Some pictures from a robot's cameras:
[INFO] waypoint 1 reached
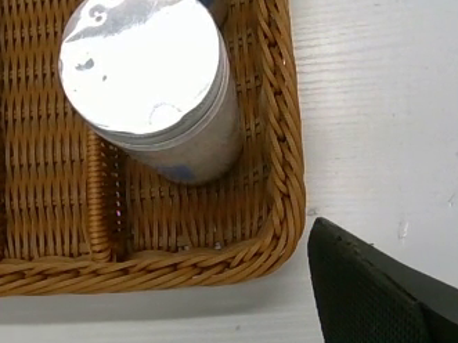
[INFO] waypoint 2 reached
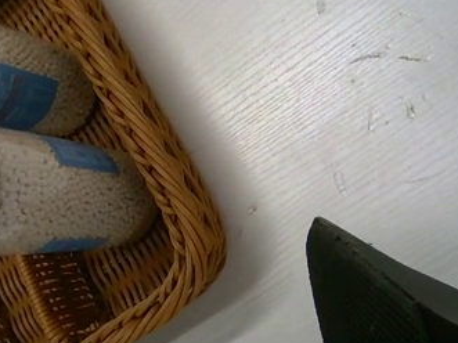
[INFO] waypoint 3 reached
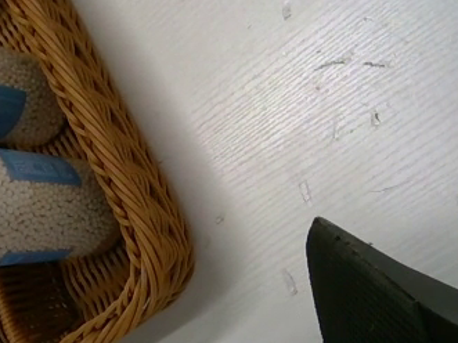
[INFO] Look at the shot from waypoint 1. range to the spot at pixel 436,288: 0.102m
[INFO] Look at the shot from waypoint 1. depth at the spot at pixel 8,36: 0.347m
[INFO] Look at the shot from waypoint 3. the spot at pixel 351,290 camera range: 0.121m
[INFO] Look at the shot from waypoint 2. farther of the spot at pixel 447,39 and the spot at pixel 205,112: the spot at pixel 205,112
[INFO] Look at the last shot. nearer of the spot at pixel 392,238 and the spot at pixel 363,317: the spot at pixel 363,317
